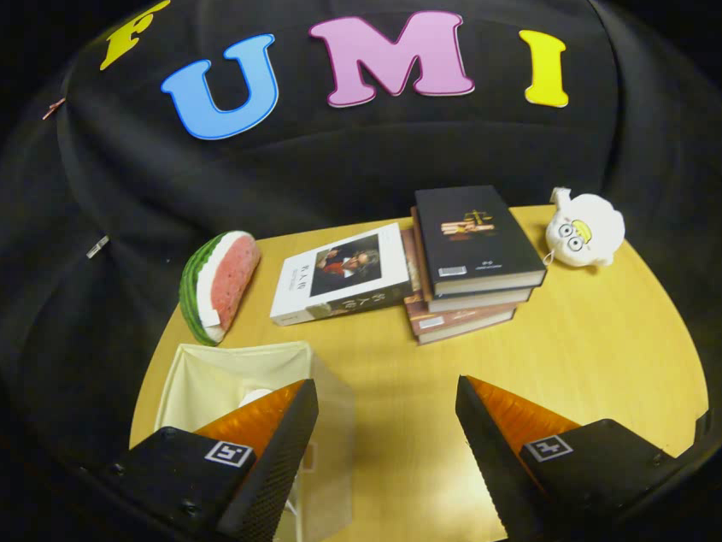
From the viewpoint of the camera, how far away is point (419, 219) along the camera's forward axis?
499 mm

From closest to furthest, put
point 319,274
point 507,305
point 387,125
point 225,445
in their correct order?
point 225,445, point 507,305, point 319,274, point 387,125

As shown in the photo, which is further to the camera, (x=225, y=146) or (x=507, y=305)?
(x=225, y=146)

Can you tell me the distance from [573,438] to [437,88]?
2.486 ft

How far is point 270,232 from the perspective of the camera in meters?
0.862

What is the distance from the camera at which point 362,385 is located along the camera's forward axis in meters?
0.390

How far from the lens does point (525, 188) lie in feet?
2.400

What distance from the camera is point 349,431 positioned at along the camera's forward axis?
0.320 m

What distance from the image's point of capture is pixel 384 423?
335 millimetres

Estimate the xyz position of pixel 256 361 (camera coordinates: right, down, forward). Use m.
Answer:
(-0.118, 0.113, 0.283)

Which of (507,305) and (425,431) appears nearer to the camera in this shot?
(425,431)

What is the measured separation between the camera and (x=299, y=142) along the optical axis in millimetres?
655

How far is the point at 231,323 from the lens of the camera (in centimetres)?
56.4

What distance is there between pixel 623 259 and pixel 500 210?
0.334 m

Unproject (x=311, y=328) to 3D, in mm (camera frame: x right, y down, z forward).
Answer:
(-92, 119, 495)

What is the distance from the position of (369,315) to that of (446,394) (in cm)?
20.7

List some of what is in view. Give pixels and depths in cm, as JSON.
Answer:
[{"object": "round pale wooden table", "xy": [584, 358], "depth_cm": 30.9}]

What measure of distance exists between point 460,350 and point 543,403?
16.3 cm
